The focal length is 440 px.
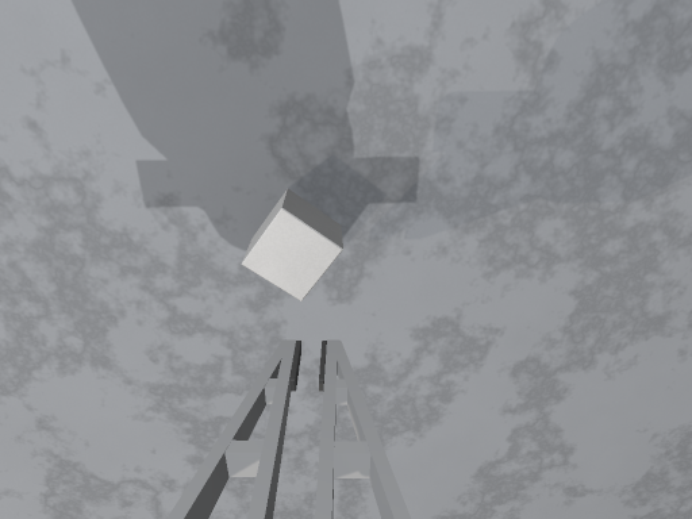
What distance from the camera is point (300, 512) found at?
0.23 meters

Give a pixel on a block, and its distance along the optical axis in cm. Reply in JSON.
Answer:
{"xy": [293, 245], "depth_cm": 14.5}

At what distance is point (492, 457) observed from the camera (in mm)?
224

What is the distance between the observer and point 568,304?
188 mm

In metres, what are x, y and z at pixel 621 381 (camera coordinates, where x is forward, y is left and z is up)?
(0.207, -0.131, -0.058)

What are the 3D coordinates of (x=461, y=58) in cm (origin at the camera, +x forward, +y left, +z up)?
(14.7, -3.9, 6.7)

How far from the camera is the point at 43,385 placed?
7.62 inches

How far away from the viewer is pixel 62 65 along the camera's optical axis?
0.14 m

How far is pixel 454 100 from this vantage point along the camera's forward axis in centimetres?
15.2

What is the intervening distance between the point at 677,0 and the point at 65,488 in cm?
32.9

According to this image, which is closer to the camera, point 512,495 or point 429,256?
point 429,256

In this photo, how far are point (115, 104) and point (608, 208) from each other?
0.608 feet

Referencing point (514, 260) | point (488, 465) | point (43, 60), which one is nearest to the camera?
point (43, 60)

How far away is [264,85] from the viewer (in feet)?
0.48

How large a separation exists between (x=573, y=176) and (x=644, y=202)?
0.105 ft

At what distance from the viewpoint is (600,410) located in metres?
0.21

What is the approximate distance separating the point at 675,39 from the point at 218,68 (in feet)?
0.50

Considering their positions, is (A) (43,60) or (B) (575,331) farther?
(B) (575,331)
